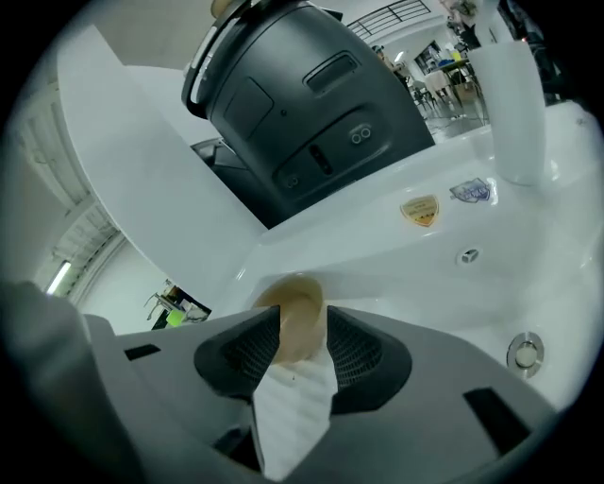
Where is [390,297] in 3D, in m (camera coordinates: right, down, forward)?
(0.079, 0.053, 0.111)

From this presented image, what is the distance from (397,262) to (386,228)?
0.126 feet

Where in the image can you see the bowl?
[296, 311]

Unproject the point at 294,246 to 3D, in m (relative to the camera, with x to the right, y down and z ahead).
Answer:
(-0.012, 0.013, 0.230)

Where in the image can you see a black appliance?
(303,103)

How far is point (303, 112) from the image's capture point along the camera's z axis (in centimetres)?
27.3

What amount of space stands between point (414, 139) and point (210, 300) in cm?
55.6

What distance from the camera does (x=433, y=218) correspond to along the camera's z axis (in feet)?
0.340

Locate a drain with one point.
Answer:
(526, 350)

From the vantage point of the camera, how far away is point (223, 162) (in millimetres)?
640

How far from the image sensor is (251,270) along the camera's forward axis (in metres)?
0.271

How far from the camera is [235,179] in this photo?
67.9 centimetres

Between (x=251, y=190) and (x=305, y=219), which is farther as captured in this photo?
(x=251, y=190)

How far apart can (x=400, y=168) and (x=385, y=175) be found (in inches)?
0.85

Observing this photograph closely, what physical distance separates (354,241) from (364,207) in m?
0.048

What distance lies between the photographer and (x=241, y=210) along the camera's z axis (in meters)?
0.341

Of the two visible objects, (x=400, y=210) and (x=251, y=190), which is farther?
(x=251, y=190)

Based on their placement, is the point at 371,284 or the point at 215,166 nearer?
the point at 371,284

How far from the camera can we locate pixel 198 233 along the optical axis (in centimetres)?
25.0

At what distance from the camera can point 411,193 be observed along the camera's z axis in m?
0.129
